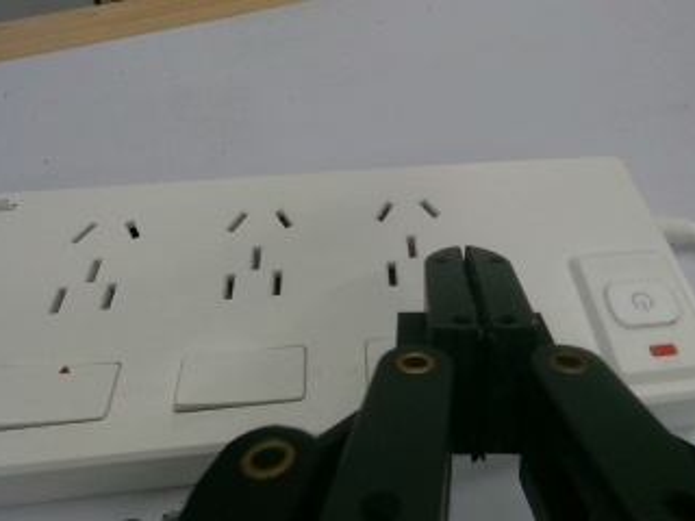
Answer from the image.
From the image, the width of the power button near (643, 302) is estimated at 1.7 cm.
